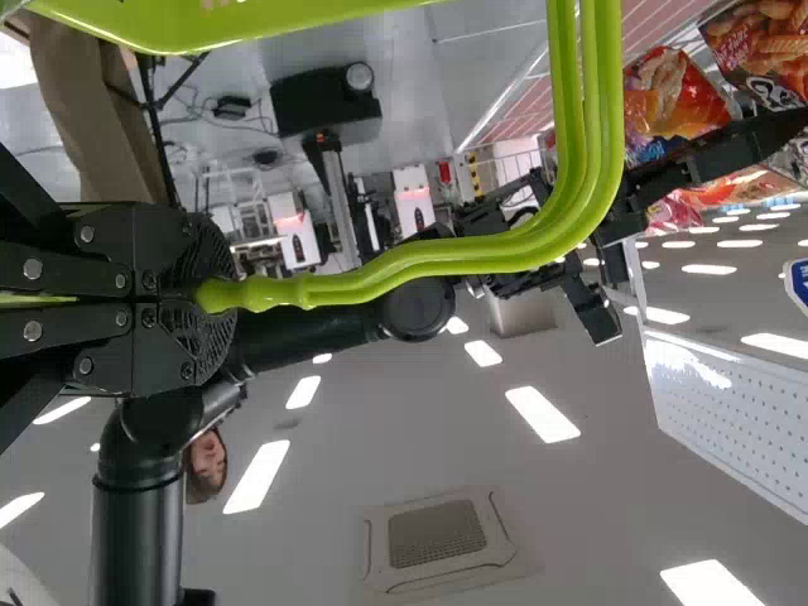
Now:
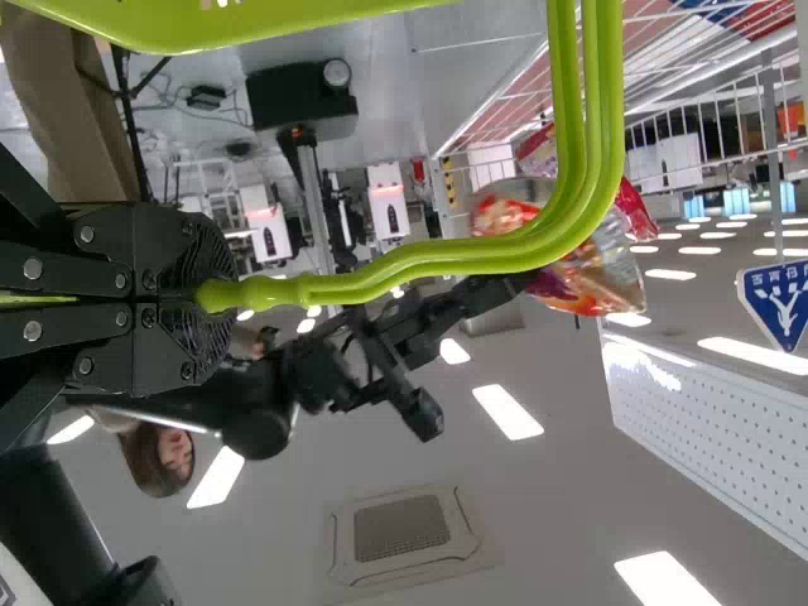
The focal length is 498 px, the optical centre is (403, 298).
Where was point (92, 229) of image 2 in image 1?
on the gripper
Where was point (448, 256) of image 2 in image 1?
moved
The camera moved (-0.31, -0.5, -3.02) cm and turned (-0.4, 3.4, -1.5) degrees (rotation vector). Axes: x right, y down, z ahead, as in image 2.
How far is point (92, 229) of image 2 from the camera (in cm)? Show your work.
In image 1: it moves with the camera, so can't triangulate
Depth ≈ 12.9 cm
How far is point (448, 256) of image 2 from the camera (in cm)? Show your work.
In image 1: it moved, so can't triangulate
Depth ≈ 18.0 cm
